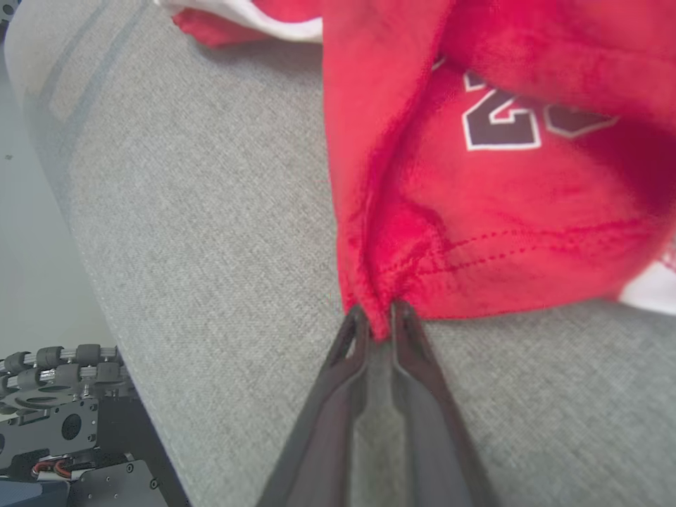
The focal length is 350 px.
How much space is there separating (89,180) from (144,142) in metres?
0.034

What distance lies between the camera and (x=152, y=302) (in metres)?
0.135

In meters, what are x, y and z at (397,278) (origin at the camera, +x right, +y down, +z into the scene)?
(0.016, 0.007, 0.090)

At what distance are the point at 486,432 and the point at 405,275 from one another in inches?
1.63

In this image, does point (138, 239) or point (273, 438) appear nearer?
point (273, 438)

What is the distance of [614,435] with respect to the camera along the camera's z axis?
6.9 centimetres

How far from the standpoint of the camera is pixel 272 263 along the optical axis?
0.114m

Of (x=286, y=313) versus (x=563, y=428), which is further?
(x=286, y=313)

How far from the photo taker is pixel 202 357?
117 millimetres

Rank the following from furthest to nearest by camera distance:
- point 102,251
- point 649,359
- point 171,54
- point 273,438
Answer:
point 171,54, point 102,251, point 273,438, point 649,359

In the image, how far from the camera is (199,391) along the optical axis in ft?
0.375

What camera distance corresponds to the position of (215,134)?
144mm

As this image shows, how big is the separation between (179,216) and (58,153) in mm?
114

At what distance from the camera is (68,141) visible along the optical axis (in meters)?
0.190

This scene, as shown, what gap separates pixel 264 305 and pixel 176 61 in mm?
135

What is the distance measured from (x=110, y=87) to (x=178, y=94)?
0.054 metres

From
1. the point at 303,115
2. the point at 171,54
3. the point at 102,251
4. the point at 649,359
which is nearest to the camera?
the point at 649,359

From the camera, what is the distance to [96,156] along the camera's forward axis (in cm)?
17.2

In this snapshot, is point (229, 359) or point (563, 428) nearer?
point (563, 428)

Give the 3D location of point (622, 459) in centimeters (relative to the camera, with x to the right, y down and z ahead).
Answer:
(6.1, 4.4, 6.7)

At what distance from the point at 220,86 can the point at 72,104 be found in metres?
0.106

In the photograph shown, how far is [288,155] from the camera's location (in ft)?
0.415

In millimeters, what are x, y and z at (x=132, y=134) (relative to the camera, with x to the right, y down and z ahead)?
(-92, -53, 165)
